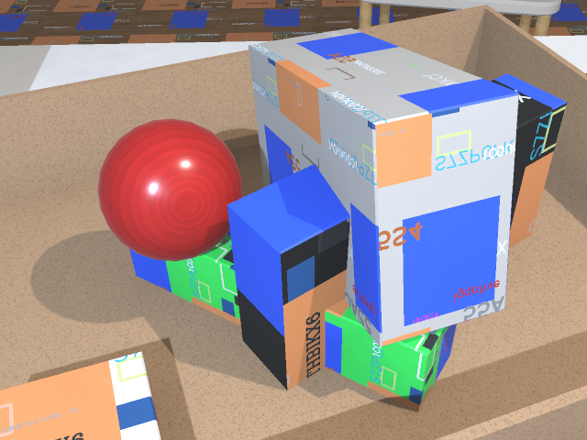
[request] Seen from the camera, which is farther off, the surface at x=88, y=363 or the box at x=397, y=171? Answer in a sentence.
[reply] As for the surface at x=88, y=363 and the box at x=397, y=171, the farther away is the surface at x=88, y=363.
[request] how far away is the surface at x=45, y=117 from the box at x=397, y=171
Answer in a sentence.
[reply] Measured in 3D, the distance from the box at x=397, y=171 to the surface at x=45, y=117 is 26.0 cm.
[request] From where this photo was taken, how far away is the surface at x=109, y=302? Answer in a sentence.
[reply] The distance from the camera to the surface at x=109, y=302 comes out to 37.9 cm.
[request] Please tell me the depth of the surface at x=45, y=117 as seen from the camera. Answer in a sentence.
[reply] The distance from the camera to the surface at x=45, y=117 is 42.4 cm.
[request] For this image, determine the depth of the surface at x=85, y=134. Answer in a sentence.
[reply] From the lens, the surface at x=85, y=134 is about 44.0 cm away.
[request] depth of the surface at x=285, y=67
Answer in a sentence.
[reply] The camera is separated from the surface at x=285, y=67 by 32.6 cm.
